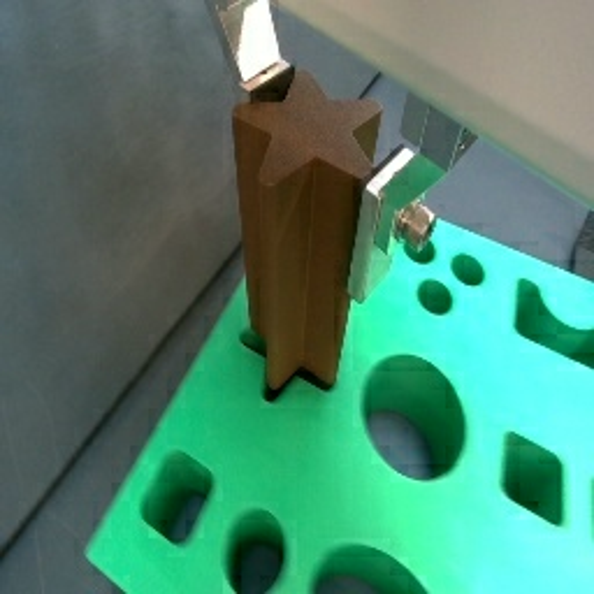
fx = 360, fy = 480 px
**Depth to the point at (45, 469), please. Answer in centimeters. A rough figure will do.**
~21 cm.

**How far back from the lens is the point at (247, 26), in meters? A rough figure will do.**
~0.12 m.

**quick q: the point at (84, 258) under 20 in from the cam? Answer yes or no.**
Yes.

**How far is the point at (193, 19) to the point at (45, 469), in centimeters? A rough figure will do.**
~26 cm.

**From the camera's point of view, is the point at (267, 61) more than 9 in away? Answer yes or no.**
No.

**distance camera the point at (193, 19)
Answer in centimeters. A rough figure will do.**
~28 cm.

